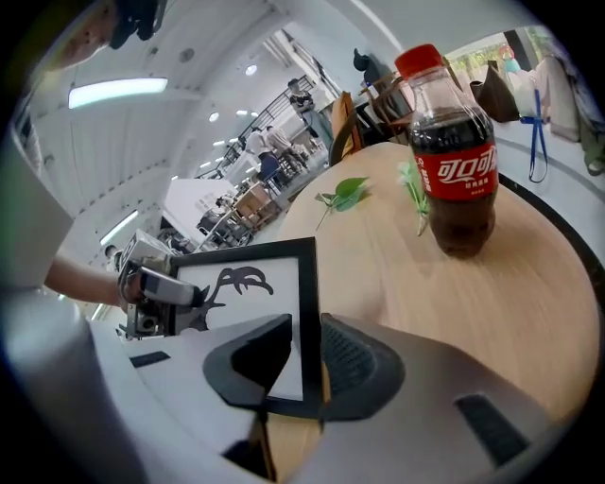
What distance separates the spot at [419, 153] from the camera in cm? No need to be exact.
7 cm

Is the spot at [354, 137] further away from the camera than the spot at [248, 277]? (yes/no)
yes

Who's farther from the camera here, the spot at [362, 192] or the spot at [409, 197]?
the spot at [362, 192]

